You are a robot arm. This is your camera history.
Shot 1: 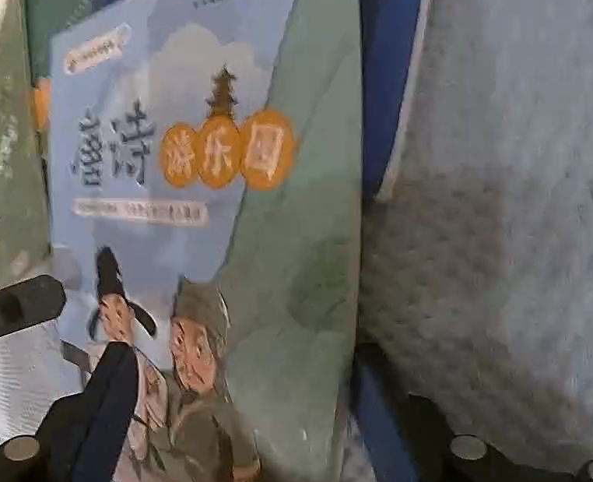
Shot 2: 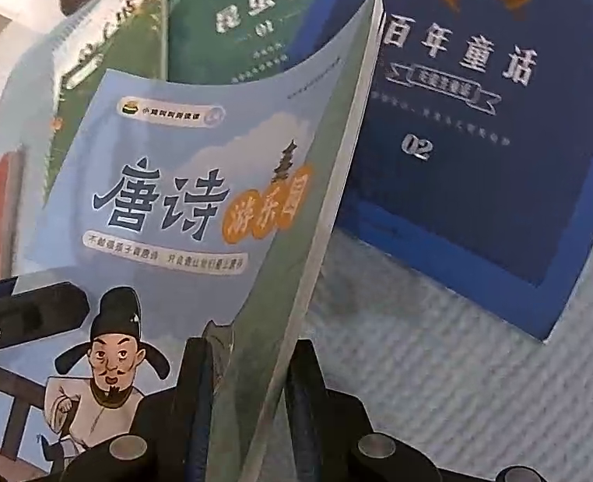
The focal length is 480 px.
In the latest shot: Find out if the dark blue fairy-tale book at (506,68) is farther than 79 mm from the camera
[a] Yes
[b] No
[a] Yes
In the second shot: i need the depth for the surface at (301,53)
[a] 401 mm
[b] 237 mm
[b] 237 mm
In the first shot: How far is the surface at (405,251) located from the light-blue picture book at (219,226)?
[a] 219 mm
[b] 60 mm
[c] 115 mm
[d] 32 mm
[b] 60 mm
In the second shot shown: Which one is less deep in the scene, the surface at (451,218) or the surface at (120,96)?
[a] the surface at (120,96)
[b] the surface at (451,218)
[b] the surface at (451,218)
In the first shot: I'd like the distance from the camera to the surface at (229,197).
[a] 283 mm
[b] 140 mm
[b] 140 mm
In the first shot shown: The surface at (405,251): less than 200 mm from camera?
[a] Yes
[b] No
[a] Yes
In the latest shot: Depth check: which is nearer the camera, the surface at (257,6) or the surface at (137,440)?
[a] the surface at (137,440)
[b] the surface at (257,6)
[a] the surface at (137,440)
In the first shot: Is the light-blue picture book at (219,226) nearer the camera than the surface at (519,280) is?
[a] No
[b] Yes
[a] No
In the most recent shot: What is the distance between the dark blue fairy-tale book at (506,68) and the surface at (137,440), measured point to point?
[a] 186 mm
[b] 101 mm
[a] 186 mm
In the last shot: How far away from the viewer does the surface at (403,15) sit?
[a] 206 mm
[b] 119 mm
[a] 206 mm
